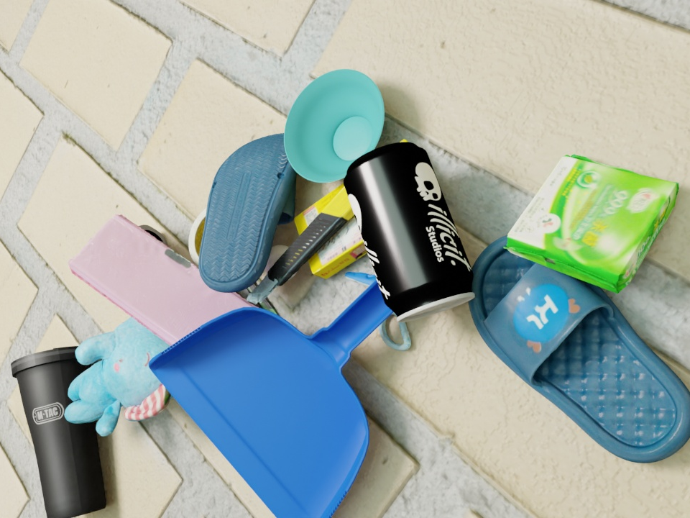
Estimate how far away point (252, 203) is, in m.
0.704
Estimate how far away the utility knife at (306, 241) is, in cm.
68.3
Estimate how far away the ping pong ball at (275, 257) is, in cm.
72.7
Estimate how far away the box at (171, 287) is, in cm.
76.0
